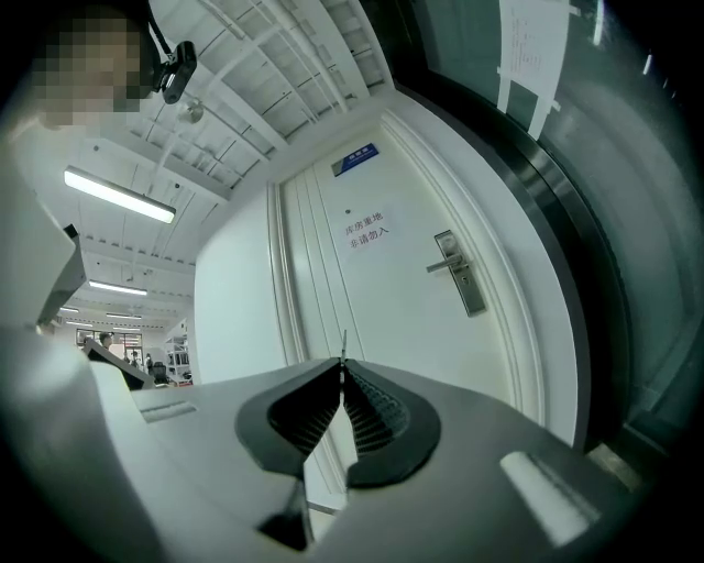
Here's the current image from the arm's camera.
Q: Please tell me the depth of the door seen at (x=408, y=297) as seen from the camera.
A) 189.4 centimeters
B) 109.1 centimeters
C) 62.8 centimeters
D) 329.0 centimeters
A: C)
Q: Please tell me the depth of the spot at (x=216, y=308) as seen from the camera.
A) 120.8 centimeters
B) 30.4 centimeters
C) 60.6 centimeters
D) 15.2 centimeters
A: A)
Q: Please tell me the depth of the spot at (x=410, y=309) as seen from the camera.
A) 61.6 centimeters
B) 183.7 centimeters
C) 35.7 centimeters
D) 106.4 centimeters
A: A)
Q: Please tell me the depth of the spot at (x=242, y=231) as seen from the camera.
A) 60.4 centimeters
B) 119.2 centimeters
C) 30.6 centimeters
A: B)
